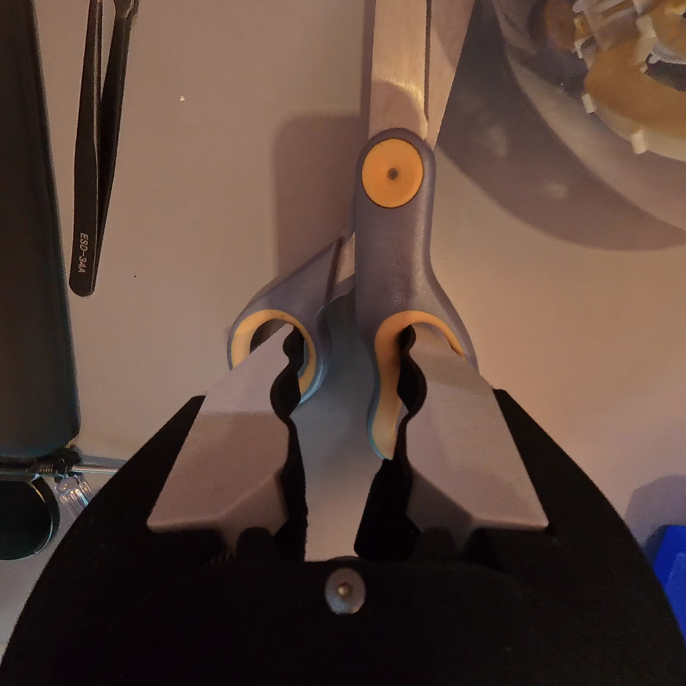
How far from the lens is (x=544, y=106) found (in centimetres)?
13.2

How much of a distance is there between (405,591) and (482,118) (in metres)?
0.16

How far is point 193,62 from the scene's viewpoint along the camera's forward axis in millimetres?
136

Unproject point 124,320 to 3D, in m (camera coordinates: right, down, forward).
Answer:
(-0.099, -0.010, 0.161)

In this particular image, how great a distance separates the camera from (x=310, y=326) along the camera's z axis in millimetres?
126

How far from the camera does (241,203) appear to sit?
14.7 centimetres

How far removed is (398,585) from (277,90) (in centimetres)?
16.1

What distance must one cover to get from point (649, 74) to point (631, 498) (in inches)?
6.98

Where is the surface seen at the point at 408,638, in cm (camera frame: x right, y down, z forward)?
(0.9, 3.8, 4.4)

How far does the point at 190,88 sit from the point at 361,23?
0.07 m

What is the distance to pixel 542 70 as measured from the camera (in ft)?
0.41

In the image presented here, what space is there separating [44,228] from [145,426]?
0.10m

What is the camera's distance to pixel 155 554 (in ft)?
0.19

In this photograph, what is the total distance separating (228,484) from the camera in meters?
0.07

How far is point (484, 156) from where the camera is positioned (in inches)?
5.44

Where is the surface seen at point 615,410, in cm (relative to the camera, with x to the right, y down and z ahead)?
(12.7, 3.2, 15.8)

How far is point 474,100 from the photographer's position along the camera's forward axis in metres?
0.13

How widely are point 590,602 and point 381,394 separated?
0.08 metres
